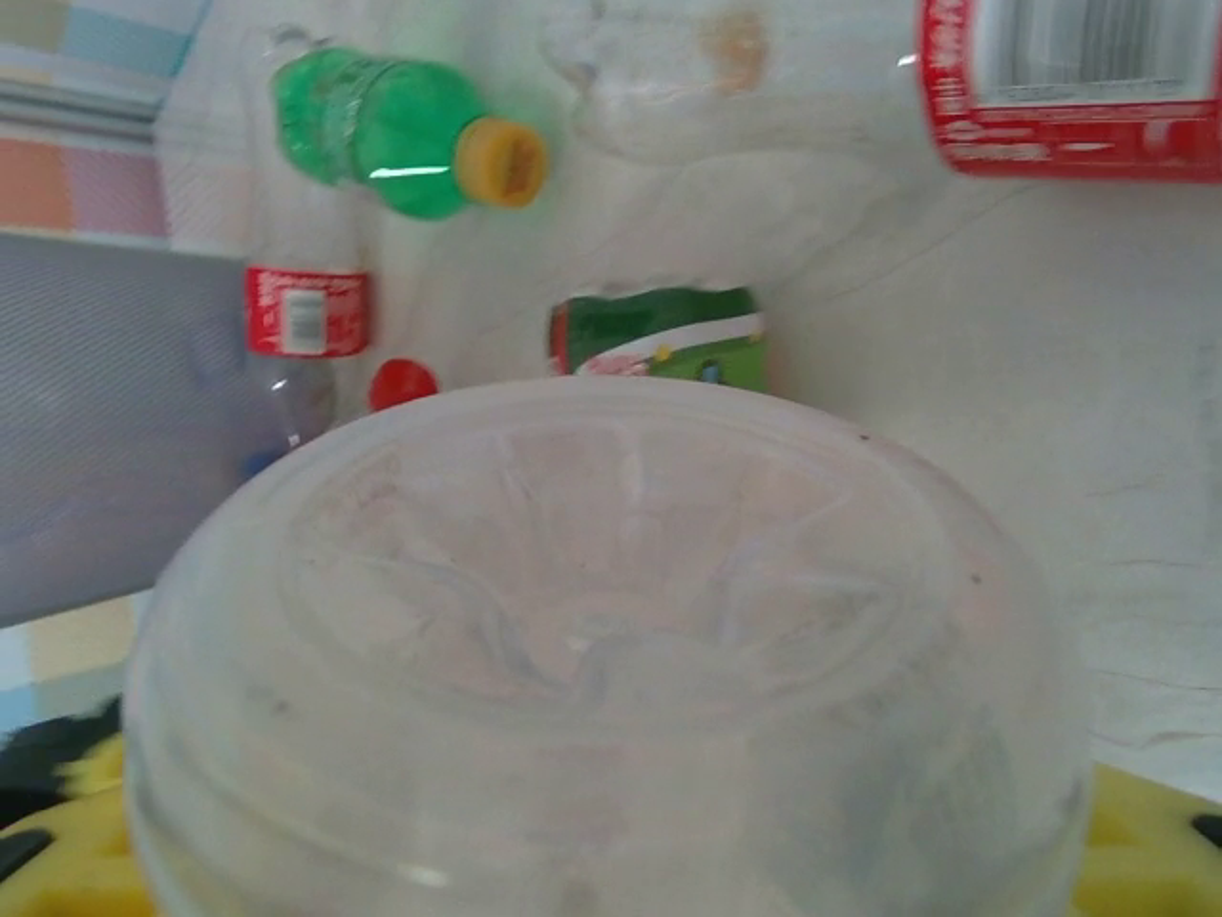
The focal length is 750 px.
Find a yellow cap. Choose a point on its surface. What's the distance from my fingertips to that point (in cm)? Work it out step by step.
Where the fingertips would meet: at (614, 744), depth ≈ 9.3 cm
Yellow cap: at (503, 163), depth ≈ 26.6 cm
Ahead = object depth - fingertip depth = 26.6 - 9.3 = 17.3 cm
Right of the fingertips ≈ -3.7 cm
Down from the fingertips ≈ -14.1 cm
Straight-line distance = √(ahead² + right² + down²) = √(17.3² + (-3.7)² + (-14.1)²) = 22.6 cm
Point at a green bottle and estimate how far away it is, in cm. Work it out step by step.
Location: (405, 128)
Edges: (382, 197), (434, 63)
Apparent size = √((434 - 382)² + (197 - 63)²) = 144 px
Actual size ≈ 5.5 cm
Depth = focal length × actual size / apparent size = 750 × 5.5 / 144 = 28.6 cm
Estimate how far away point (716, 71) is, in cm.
23.3
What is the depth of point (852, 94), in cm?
20.0
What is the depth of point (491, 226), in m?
0.332
